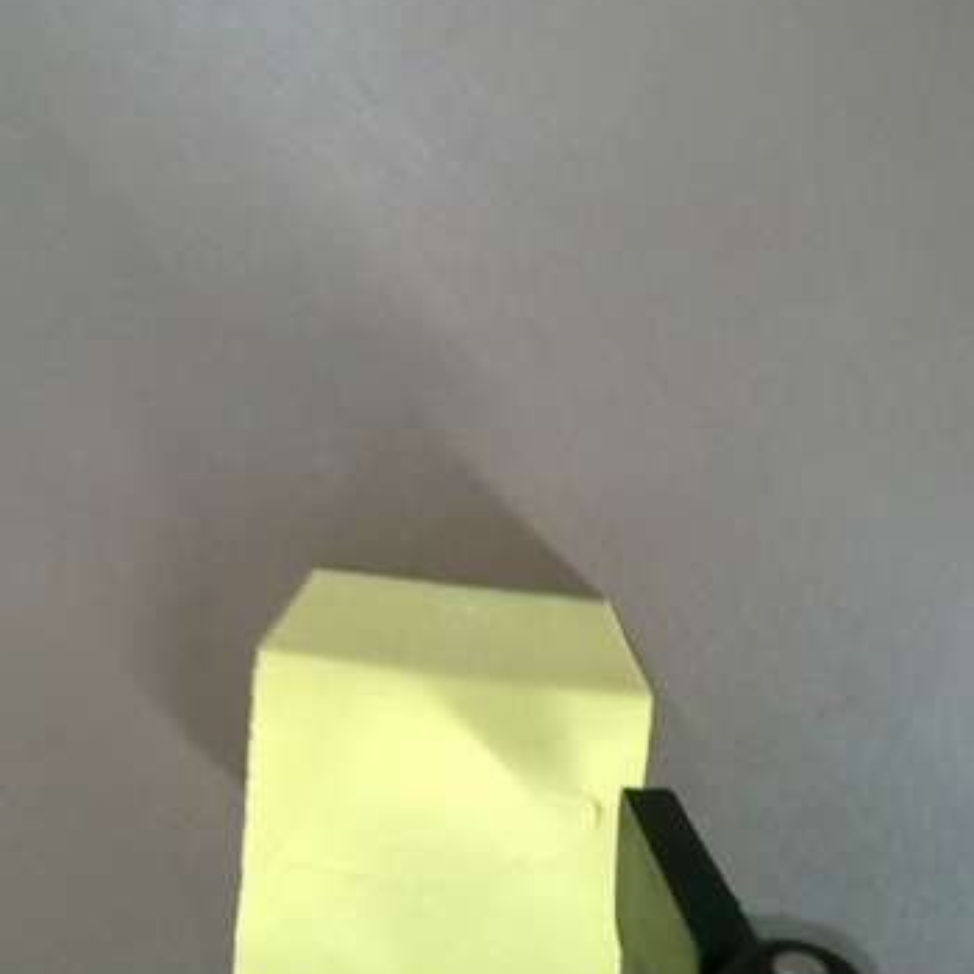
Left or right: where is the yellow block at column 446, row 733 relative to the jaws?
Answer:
Right.
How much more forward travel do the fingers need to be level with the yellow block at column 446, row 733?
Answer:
6 mm.
